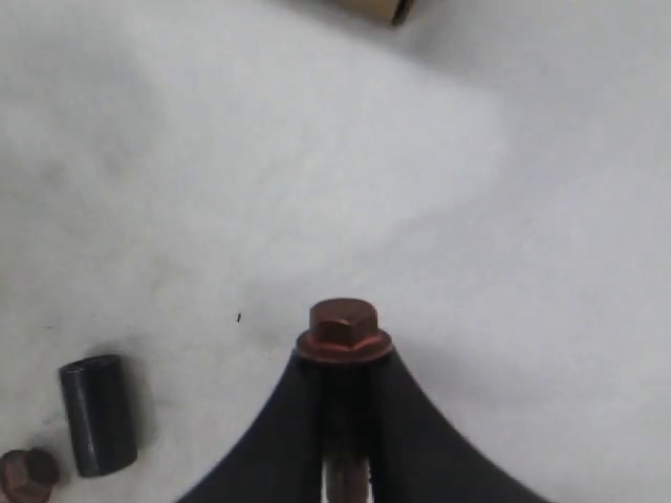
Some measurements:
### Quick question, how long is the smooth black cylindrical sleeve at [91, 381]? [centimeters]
3 cm

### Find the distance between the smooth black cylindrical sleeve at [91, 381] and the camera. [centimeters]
14 cm

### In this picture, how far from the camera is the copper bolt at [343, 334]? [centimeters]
10 cm

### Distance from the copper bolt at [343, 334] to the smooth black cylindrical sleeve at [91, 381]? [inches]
3 in

